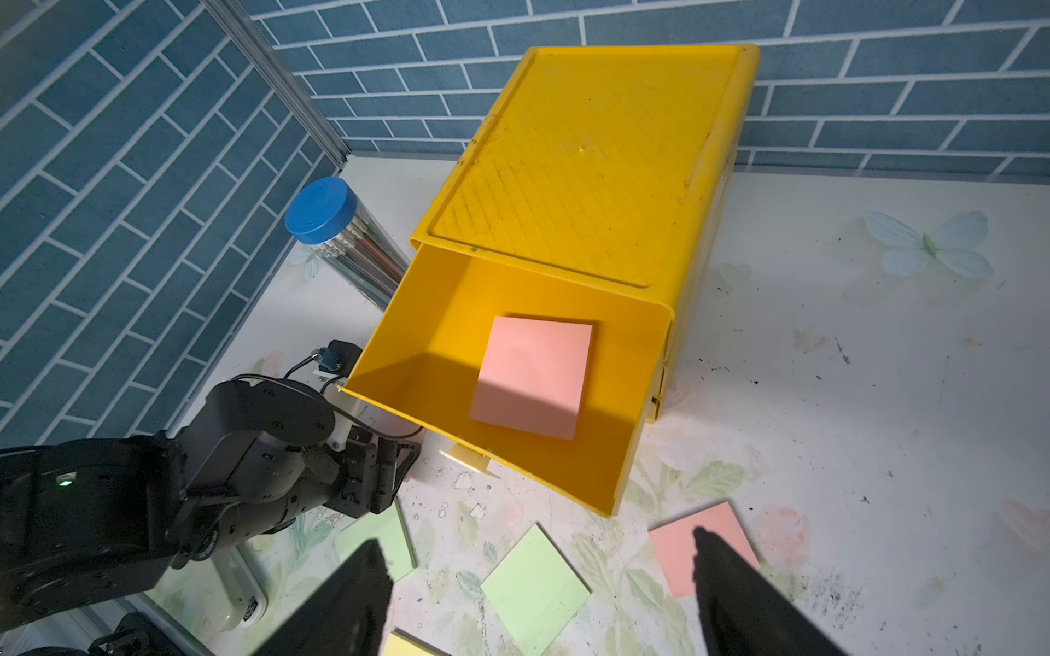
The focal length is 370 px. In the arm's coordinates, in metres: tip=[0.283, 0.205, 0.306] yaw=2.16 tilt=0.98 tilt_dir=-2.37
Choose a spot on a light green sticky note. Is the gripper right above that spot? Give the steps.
Light green sticky note: pixel (534, 589)
Where the gripper would land: (618, 555)
Offset right in the image ≈ -0.081 m
Offset up in the image ≈ -0.026 m
Image right, in the arm's axes = (cos(yaw), sin(yaw)) = (cos(2.16), sin(2.16)) = (-0.556, 0.831)
Image up, in the arm's axes = (-sin(yaw), cos(yaw)) = (-0.831, -0.556)
Move = offset right × image right + offset up × image up = -0.081 × (-0.556, 0.831) + (-0.026) × (-0.831, -0.556) = (0.067, -0.053) m
Target = tip + move = (0.283, 0.205) + (0.067, -0.053) = (0.350, 0.152) m
Distance to move = √(0.067² + (-0.053)²) = 0.085 m
Lined up (within 0.02 m)? 0.085 ≥ 0.02, so no
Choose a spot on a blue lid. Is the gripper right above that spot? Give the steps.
Blue lid: pixel (322, 210)
Where the gripper would land: (618, 555)
Offset right in the image ≈ -0.229 m
Offset up in the image ≈ 0.259 m
Image right, in the arm's axes = (cos(yaw), sin(yaw)) = (cos(2.16), sin(2.16)) = (-0.556, 0.831)
Image up, in the arm's axes = (-sin(yaw), cos(yaw)) = (-0.831, -0.556)
Move = offset right × image right + offset up × image up = -0.229 × (-0.556, 0.831) + 0.259 × (-0.831, -0.556) = (-0.088, -0.334) m
Target = tip + move = (0.283, 0.205) + (-0.088, -0.334) = (0.195, -0.129) m
Distance to move = √((-0.088)² + (-0.334)²) = 0.345 m
Lined up (within 0.02 m)? 0.345 ≥ 0.02, so no
